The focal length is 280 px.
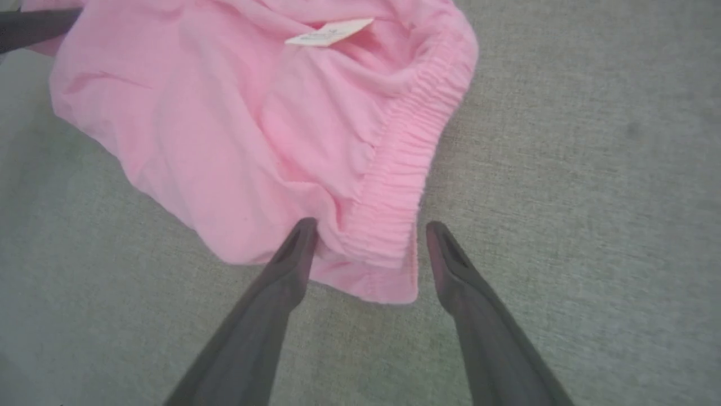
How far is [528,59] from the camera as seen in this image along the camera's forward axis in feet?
0.419

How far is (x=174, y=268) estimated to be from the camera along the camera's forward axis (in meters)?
0.160

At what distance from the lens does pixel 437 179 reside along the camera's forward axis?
12.7cm

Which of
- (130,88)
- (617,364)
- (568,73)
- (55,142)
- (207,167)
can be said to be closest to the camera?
(617,364)

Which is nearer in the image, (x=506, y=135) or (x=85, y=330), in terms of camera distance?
(x=506, y=135)

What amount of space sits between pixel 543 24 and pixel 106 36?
0.262m

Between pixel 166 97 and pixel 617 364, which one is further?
pixel 166 97

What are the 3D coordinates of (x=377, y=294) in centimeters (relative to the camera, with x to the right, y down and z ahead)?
(0.8, 4.0, 11.9)

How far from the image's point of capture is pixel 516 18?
0.441 ft

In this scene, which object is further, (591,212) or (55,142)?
(55,142)

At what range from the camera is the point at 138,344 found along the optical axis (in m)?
0.158

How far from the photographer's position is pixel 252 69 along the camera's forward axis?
0.154m

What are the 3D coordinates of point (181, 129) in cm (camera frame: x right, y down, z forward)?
(-9.9, -3.9, 15.3)

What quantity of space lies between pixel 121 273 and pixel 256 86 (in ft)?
0.469

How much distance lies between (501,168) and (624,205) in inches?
1.88

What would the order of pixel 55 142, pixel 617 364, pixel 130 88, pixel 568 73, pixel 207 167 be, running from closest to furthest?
pixel 617 364
pixel 568 73
pixel 207 167
pixel 130 88
pixel 55 142

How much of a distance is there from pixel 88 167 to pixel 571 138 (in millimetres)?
290

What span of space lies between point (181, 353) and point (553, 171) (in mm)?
208

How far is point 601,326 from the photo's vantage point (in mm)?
102

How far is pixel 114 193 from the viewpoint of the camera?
0.176 meters

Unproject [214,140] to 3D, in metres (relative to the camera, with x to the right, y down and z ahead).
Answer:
(-0.077, -0.032, 0.146)

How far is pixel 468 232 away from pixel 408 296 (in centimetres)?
3.8

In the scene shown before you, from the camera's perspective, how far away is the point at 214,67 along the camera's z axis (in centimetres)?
15.3
